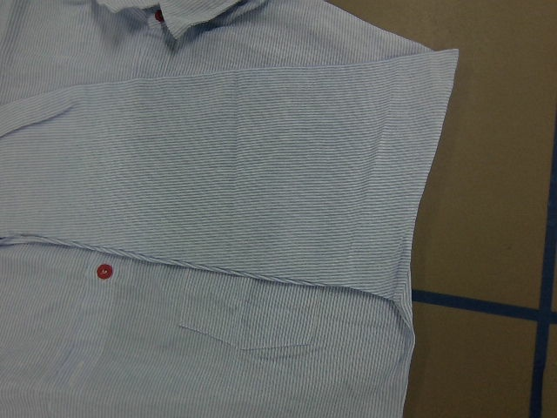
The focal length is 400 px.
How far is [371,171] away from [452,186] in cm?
7.2

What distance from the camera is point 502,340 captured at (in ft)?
1.084

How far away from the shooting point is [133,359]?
33.2 cm

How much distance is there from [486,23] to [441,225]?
7.58 inches

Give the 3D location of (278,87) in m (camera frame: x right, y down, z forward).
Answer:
(-0.001, -0.109, 0.365)

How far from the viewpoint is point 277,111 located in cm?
36.1

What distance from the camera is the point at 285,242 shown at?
34.4 cm

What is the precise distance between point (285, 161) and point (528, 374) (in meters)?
0.266

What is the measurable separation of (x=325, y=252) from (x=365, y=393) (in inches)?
4.67

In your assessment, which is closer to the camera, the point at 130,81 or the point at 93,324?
the point at 93,324

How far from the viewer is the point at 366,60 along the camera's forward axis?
14.40 inches

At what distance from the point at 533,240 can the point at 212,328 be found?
0.916 feet

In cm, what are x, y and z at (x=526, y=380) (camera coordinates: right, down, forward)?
(20.1, 14.0, 32.6)

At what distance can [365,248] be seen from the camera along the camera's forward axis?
339 mm

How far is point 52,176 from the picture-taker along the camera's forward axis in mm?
361

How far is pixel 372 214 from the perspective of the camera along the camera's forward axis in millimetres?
343

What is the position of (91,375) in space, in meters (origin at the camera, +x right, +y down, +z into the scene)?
(-0.153, 0.137, 0.328)

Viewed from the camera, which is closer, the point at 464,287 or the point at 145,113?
the point at 464,287

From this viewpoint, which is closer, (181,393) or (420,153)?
(181,393)

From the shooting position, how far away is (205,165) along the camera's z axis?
0.357 metres

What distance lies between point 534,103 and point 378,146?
0.477ft
